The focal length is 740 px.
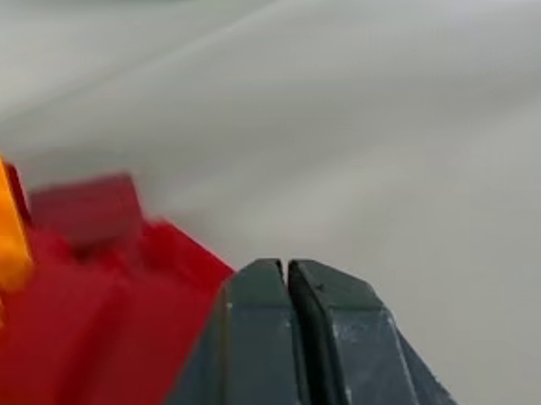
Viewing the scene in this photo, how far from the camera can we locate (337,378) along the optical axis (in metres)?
0.067

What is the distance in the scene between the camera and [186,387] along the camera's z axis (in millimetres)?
67

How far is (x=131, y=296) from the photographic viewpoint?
0.148 metres

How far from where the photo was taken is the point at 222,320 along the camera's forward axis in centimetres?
7.5

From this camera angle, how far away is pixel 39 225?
0.580ft

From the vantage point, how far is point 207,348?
0.072 metres

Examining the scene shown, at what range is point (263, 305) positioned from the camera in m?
0.076

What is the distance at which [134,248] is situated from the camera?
6.82 inches
